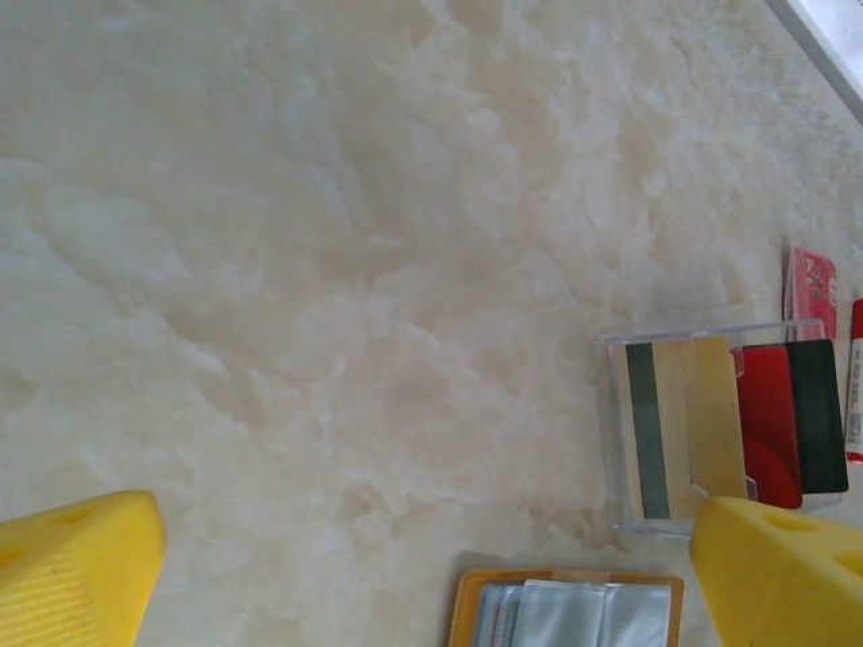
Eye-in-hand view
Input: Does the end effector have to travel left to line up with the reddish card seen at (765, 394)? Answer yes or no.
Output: No.
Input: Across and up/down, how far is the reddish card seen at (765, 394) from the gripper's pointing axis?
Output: Right by 17.8 centimetres, down by 8.1 centimetres.
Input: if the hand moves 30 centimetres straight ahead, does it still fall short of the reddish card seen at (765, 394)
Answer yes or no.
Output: No.
